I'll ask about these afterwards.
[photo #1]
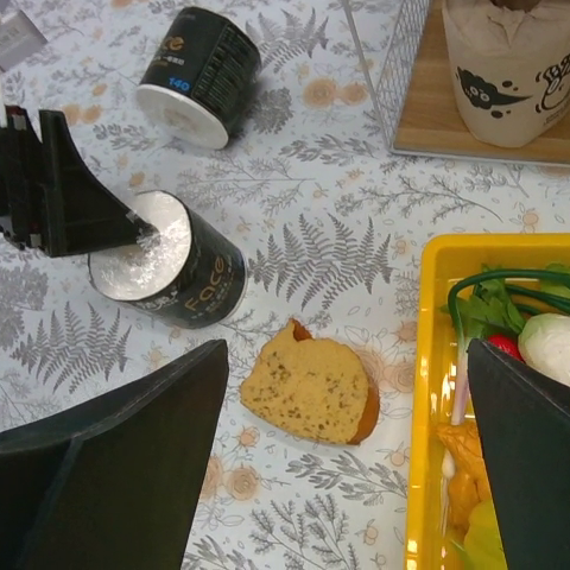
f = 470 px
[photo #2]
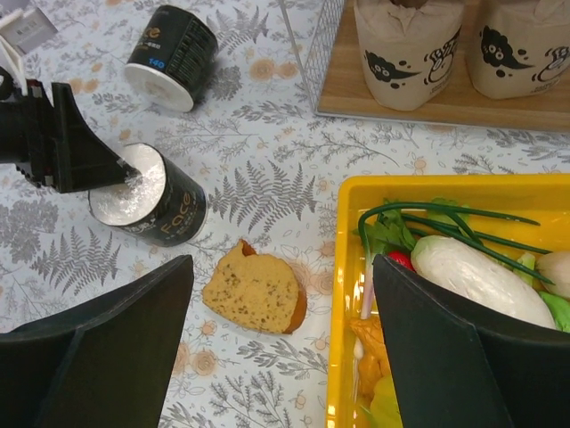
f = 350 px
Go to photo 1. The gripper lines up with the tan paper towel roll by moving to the right.
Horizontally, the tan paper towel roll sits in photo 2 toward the right.
